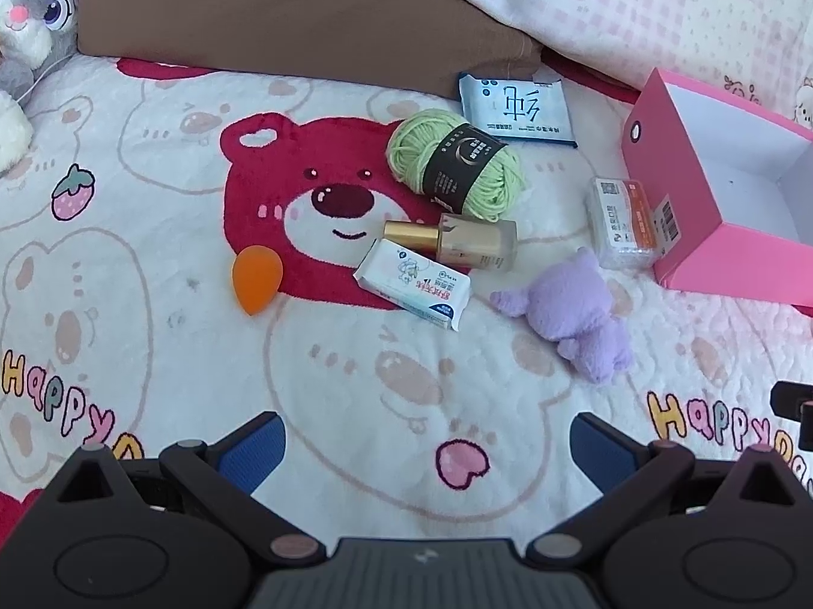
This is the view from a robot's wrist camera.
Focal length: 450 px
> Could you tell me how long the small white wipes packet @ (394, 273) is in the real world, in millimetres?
~87 mm
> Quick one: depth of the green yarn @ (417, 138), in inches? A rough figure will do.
~14 in
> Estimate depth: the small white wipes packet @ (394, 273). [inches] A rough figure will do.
~14 in
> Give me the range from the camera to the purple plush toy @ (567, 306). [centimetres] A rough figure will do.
~33 cm
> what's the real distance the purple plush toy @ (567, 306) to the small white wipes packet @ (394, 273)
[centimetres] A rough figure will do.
~14 cm
